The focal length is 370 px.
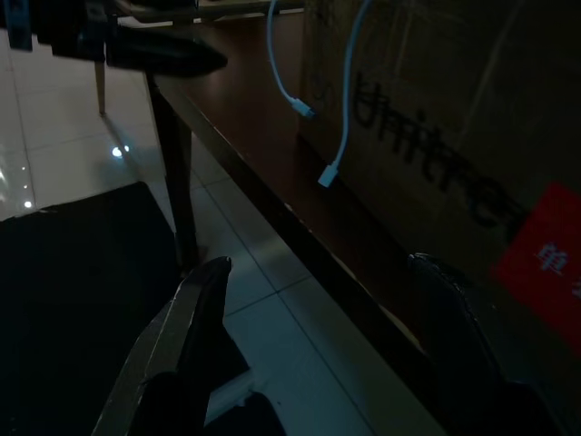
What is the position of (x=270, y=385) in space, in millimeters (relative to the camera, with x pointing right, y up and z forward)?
(-48, -426, 910)

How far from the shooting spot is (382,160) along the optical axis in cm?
27.6

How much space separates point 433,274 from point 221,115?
0.369m

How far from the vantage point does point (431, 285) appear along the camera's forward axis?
95 millimetres

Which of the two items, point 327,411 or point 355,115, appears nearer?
point 355,115

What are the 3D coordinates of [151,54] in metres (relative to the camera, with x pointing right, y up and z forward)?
(-0.079, 0.091, 0.210)

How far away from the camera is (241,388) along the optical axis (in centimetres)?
89.9

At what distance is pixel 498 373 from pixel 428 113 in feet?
0.597

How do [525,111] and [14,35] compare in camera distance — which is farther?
[14,35]

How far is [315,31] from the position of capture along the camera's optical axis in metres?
0.311

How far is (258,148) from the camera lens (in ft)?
1.243

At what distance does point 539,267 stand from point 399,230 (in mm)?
110

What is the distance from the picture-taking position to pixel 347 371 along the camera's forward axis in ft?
3.116

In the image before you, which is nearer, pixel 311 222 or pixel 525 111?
pixel 525 111

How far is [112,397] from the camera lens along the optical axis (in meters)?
0.063

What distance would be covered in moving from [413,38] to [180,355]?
21.4 cm

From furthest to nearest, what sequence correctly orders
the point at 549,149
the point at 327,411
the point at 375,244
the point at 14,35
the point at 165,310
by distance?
the point at 327,411 → the point at 375,244 → the point at 14,35 → the point at 549,149 → the point at 165,310

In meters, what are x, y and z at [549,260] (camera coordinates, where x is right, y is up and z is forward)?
(0.122, -0.022, 0.172)

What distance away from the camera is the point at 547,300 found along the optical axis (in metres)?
0.179

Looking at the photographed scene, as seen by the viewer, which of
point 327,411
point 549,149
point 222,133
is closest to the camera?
point 549,149

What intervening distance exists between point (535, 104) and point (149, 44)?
0.649 feet

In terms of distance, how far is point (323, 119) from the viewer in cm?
34.4

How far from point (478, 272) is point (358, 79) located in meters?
0.159
